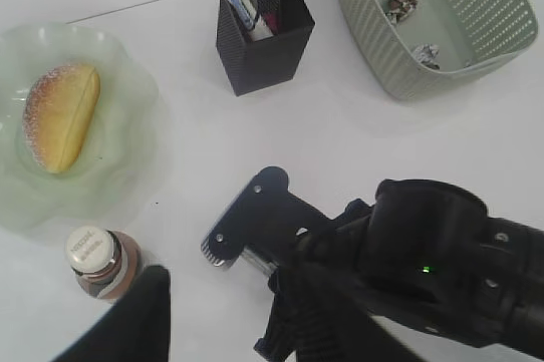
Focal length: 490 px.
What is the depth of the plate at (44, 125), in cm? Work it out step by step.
Real size ~ 20.2 cm
Edges: (28, 26), (60, 215)
Size in pixels = sqrt((60 - 28)**2 + (215 - 26)**2) = 192 px
Depth = focal length * real size / size in pixels = 490 * 20.2 / 192 = 51.6 cm
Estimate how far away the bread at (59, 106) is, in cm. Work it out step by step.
Real size ~ 10.7 cm
Edges: (40, 165), (74, 64)
Size in pixels = sqrt((74 - 40)**2 + (165 - 64)**2) = 107 px
Depth = focal length * real size / size in pixels = 490 * 10.7 / 107 = 49.0 cm
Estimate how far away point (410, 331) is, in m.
0.491
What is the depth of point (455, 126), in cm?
56.7
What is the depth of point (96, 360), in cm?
7.8
